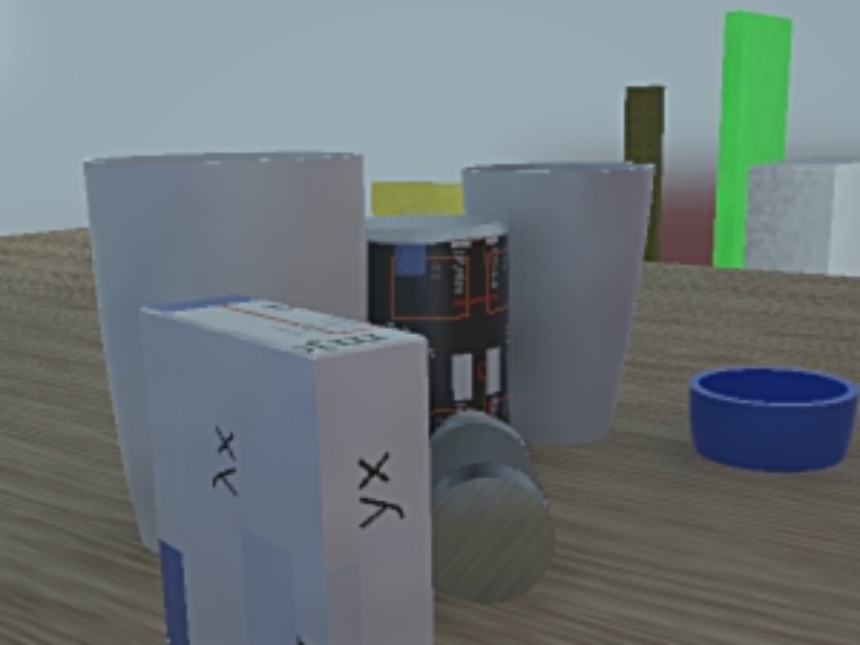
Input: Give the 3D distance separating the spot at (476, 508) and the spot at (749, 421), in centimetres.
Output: 17.9
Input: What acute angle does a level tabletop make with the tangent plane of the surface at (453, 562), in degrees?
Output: 90
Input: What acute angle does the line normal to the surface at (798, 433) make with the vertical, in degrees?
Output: 85
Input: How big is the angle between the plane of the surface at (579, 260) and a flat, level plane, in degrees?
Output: 83
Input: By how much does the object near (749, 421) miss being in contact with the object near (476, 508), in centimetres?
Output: 10.0
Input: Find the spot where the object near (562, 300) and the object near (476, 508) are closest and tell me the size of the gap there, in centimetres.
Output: 6.9
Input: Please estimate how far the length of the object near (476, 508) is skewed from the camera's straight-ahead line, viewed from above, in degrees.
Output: 1
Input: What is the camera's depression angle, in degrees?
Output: 10
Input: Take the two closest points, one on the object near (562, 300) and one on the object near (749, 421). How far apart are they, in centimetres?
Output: 3.3
